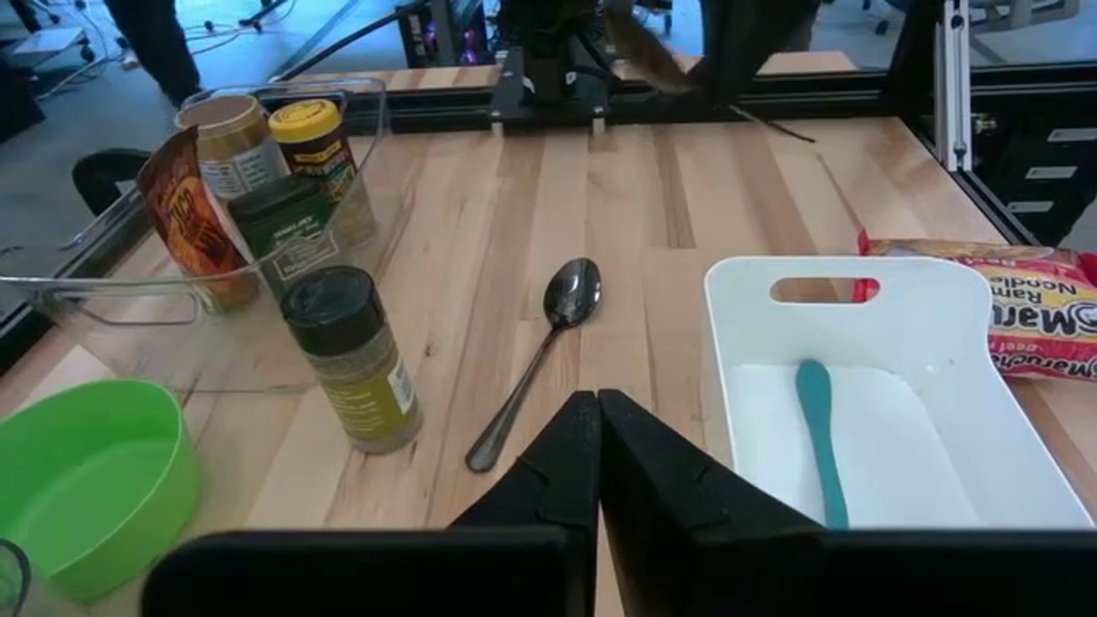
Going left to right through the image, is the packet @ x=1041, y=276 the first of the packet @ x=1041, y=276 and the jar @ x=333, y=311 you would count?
No.

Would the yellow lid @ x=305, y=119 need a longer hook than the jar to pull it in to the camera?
Yes.

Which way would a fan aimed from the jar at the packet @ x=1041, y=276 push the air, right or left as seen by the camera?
Right.

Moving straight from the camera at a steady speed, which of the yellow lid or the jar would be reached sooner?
The jar.

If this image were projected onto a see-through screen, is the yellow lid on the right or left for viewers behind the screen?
Right.

